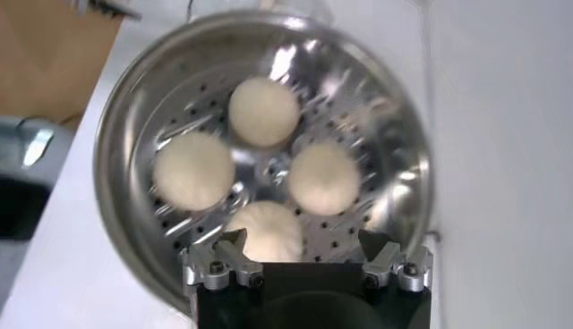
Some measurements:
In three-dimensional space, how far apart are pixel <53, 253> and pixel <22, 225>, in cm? Roughly 57.5 centimetres.
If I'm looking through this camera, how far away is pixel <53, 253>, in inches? 14.9 inches or so.
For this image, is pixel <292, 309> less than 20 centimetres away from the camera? Yep.
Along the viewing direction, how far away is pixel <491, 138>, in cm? 58.0 centimetres.
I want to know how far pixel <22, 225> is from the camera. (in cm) It's roughly 78.1 centimetres from the lens.
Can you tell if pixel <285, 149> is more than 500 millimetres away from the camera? Nope.
